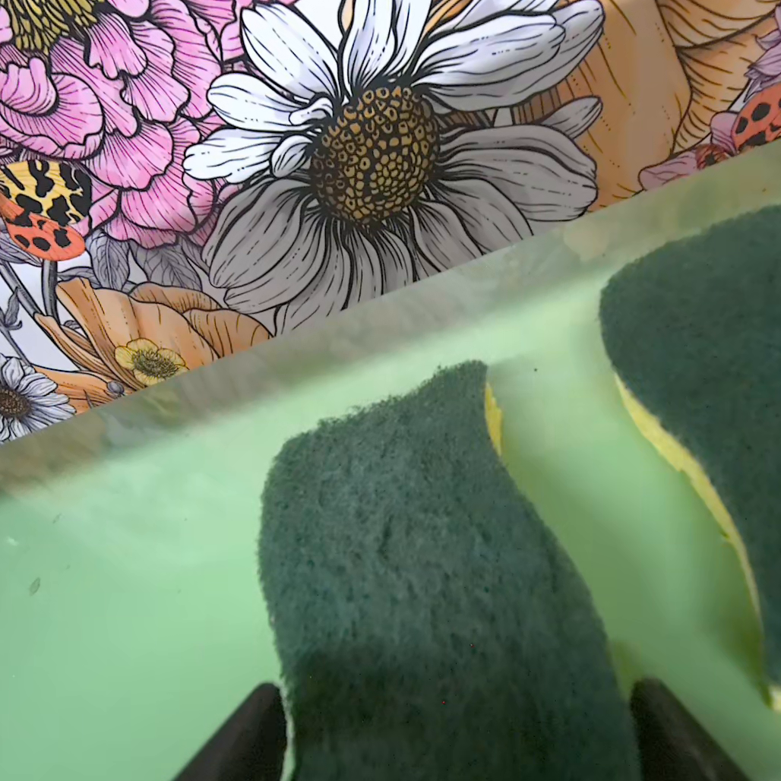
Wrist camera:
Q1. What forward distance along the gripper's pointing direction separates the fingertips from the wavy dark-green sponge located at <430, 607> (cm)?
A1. 1.4 cm

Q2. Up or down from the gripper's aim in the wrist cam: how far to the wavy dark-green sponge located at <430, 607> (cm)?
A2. 0.9 cm up

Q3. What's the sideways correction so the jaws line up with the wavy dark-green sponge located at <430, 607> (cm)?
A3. 0.4 cm left

